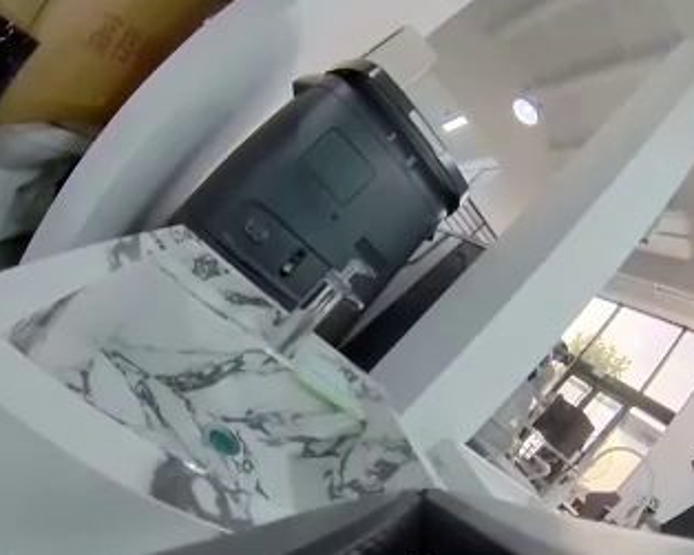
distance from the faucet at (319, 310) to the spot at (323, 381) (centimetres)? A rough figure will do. 11
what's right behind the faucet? a big dark machine
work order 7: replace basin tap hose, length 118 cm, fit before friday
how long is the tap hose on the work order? 118 cm
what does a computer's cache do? it keeps often-used data close at hand so the computer can get to it faster.
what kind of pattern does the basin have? it has dark, marble-like veins running over a white surface.
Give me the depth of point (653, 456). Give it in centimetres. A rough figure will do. 315
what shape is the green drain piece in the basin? round
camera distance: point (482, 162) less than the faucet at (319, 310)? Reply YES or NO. NO
